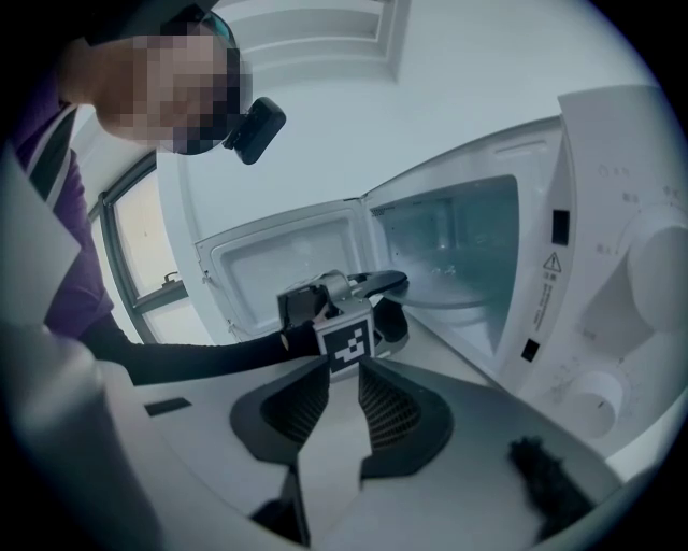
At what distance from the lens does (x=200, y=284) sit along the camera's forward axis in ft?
1.53

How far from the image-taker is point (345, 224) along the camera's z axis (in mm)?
323

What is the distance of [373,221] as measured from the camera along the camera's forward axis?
327 millimetres

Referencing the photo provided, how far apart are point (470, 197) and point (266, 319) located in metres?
0.55

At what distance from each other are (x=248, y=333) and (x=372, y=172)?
623mm

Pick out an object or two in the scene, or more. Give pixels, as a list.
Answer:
- window (140,259)

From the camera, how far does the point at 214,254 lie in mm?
240

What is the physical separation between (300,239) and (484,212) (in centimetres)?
42.9

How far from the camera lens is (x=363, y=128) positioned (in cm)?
48.0

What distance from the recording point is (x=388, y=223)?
13.71 inches

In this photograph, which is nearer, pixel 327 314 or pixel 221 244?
pixel 327 314

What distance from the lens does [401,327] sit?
0.573 ft

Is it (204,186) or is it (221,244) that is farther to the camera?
(204,186)

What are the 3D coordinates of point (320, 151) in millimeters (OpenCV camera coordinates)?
(-88, -432, 478)

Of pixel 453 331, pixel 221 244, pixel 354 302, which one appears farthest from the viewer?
pixel 221 244

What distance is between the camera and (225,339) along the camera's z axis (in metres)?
0.53

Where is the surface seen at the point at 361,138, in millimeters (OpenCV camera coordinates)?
(56, -505, 490)

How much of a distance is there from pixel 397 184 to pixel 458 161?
103 mm
